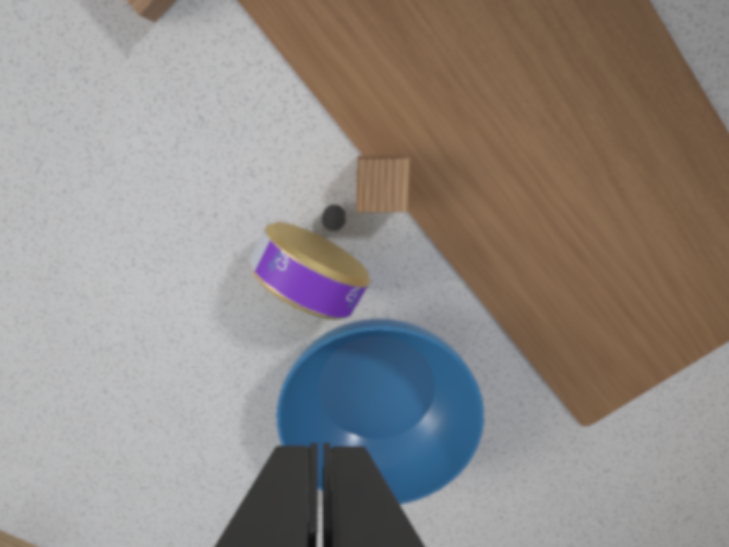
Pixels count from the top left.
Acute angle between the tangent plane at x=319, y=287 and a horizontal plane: 12°
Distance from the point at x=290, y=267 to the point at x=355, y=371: 14.2 centimeters
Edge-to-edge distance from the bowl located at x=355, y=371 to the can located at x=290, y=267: 0.8 centimeters
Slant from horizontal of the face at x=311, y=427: 49°
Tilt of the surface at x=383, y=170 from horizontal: 0°
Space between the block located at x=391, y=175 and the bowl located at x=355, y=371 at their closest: 7.8 centimeters
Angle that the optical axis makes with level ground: 74°
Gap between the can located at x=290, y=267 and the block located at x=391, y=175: 3.4 centimeters
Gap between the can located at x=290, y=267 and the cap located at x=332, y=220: 0.8 centimeters
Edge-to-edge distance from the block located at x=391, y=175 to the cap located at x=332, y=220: 1.0 centimeters
